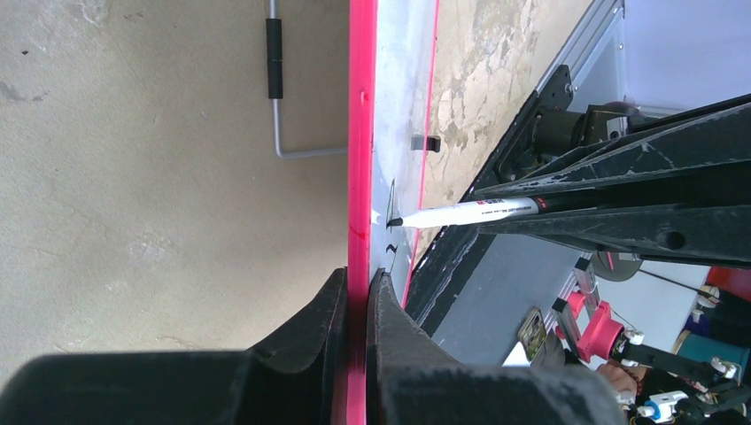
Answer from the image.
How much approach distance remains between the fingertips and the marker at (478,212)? Close to 36 mm.
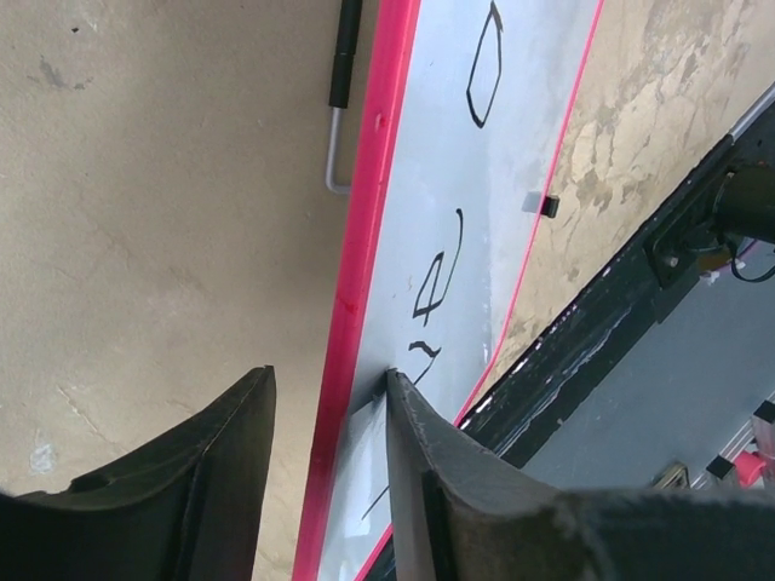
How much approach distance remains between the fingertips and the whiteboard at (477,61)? Close to 53 mm.
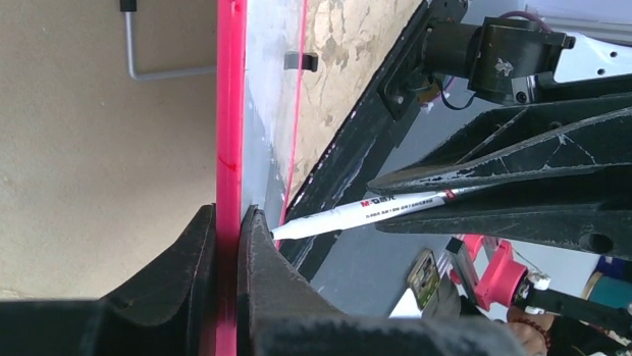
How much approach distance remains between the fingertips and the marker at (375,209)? Close to 21 mm.
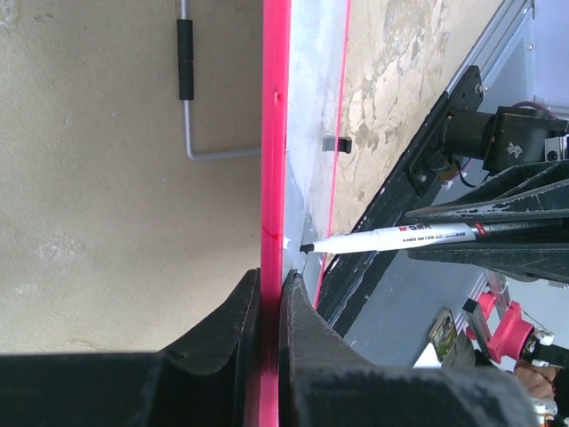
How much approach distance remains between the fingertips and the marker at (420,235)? Close to 25 mm.
